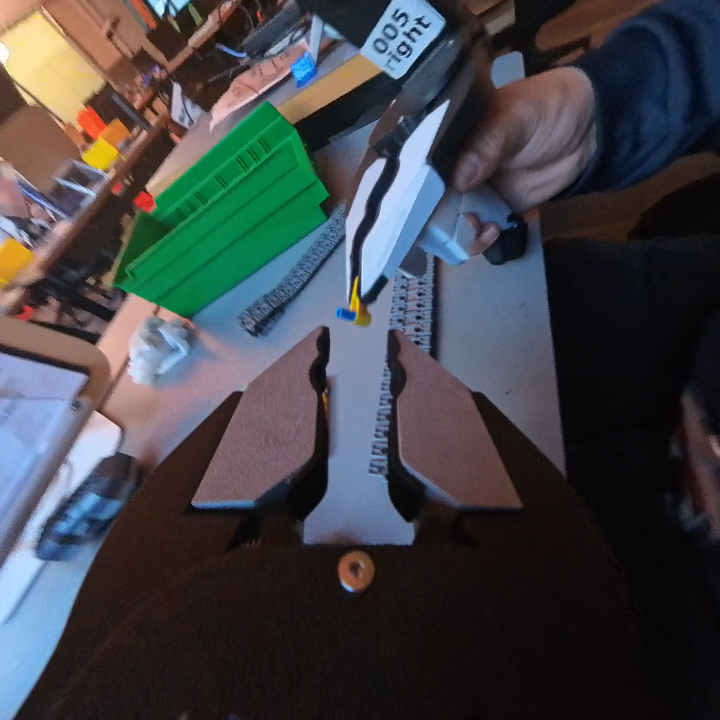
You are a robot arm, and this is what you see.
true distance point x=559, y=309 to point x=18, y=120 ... 220.8 centimeters.
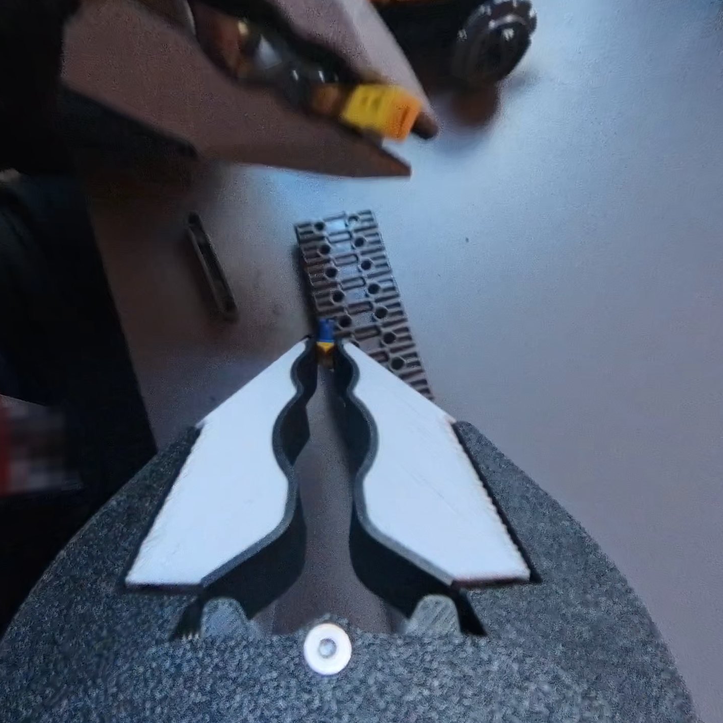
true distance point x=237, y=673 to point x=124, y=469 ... 24.1 centimeters.
